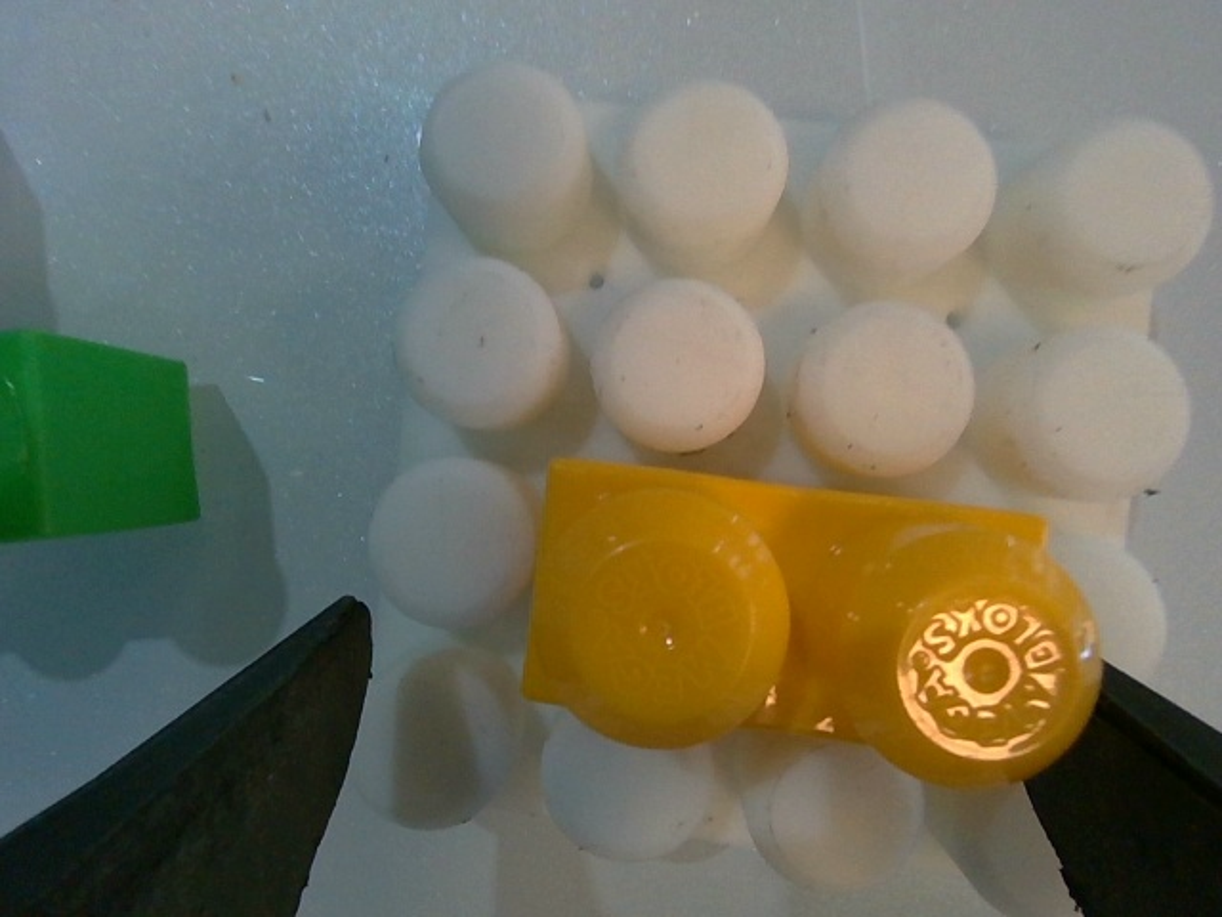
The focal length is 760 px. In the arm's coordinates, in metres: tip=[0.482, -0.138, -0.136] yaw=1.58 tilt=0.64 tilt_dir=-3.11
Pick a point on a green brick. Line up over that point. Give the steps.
Green brick: pixel (88, 432)
Where the gripper would land: (675, 629)
Gap right in the picture ≈ -0.092 m
Gap up in the picture ≈ 0.026 m
Picture right, in the arm's axes = (cos(yaw), sin(yaw)) = (cos(1.58), sin(1.58)) = (-0.009, 1.000)
Picture up, in the arm's axes = (-sin(yaw), cos(yaw)) = (-1.000, -0.009)
Move = gap right × picture right + gap up × picture up = -0.092 × (-0.009, 1.000) + 0.026 × (-1.000, -0.009) = (-0.025, -0.092) m
Goal = tip + move = (0.482, -0.138) + (-0.025, -0.092) = (0.457, -0.230) m
Distance to move = √((-0.025)² + (-0.092)²) = 0.095 m
Lined up before moving (within 0.02 m)? 0.095 ≥ 0.02, so no
